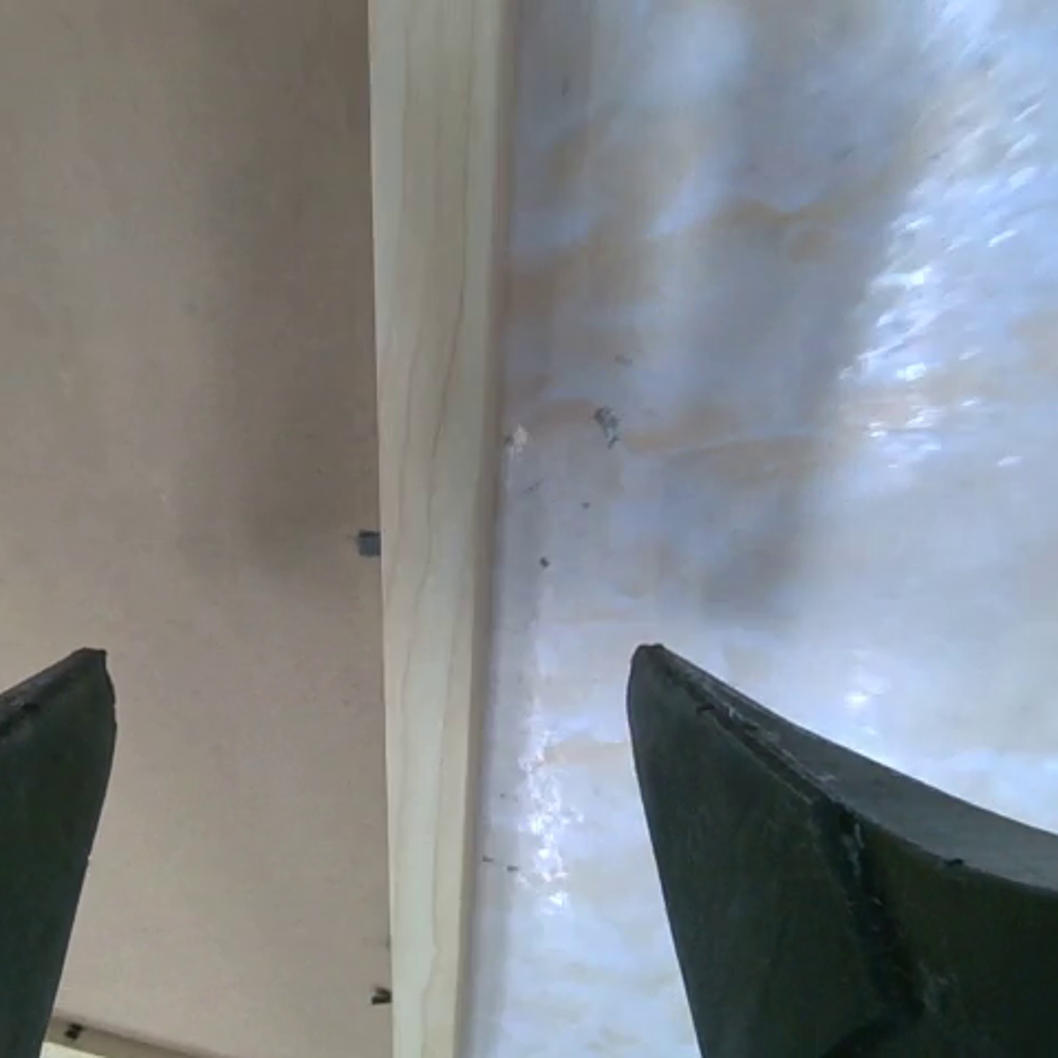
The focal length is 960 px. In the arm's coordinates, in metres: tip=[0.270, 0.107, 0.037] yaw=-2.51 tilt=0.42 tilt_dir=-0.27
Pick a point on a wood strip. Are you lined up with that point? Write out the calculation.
Wood strip: at (437, 596)
Spot straight below the gripper: (401, 597)
Offset right in the picture ≈ 0.007 m
Offset up in the picture ≈ 0.001 m
Picture right, in the arm's axes = (cos(yaw), sin(yaw)) = (cos(-2.51), sin(-2.51)) = (-0.807, -0.590)
Picture up, in the arm's axes = (-sin(yaw), cos(yaw)) = (0.590, -0.807)
Move = offset right × picture right + offset up × picture up = 0.007 × (-0.807, -0.590) + 0.001 × (0.590, -0.807) = (-0.005, -0.005) m
Goal = tip + move = (0.270, 0.107) + (-0.005, -0.005) = (0.265, 0.102) m
Length of the move = √((-0.005)² + (-0.005)²) = 0.007 m
Lined up (within 0.02 m)? 0.007 < 0.02, so yes
